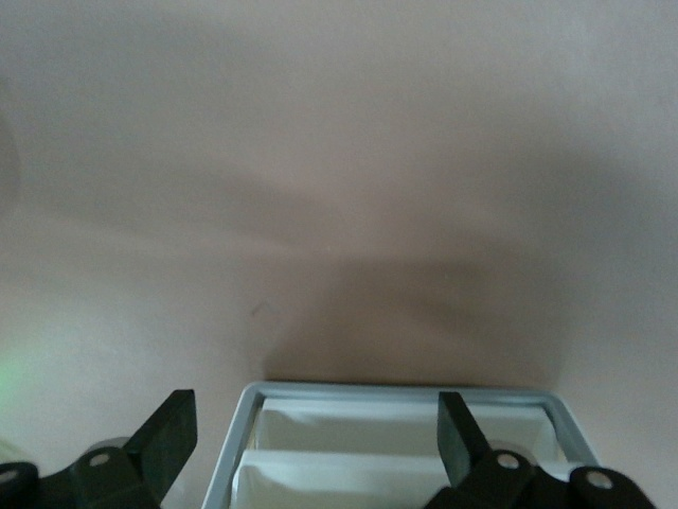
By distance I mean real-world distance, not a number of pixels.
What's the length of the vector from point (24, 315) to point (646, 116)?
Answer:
around 51.7 centimetres
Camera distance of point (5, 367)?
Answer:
around 40.5 centimetres
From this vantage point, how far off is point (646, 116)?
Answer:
around 25.7 centimetres
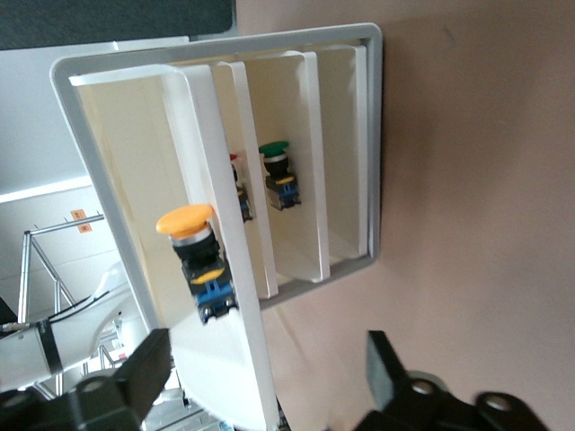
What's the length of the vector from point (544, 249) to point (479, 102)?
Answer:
around 12.2 centimetres
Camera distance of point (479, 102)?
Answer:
around 27.3 centimetres
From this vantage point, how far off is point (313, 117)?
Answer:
around 33.4 centimetres
